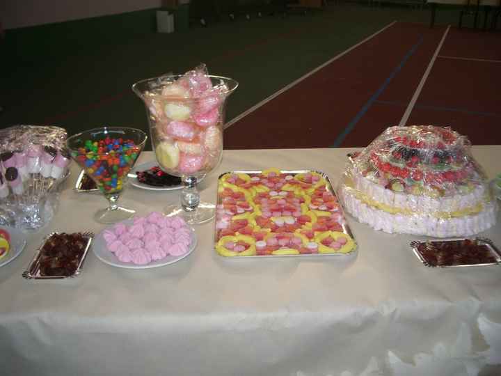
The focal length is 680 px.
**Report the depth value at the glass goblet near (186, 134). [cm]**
The glass goblet near (186, 134) appears at a camera distance of 137 cm.

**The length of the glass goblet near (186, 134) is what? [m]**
The longest visible dimension of the glass goblet near (186, 134) is 0.31 m.

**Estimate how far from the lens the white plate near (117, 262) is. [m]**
Measured from the camera, the white plate near (117, 262) is 1.29 m away.

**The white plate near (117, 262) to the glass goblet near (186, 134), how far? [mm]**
Taking depth into account, the white plate near (117, 262) and the glass goblet near (186, 134) are 292 mm apart.

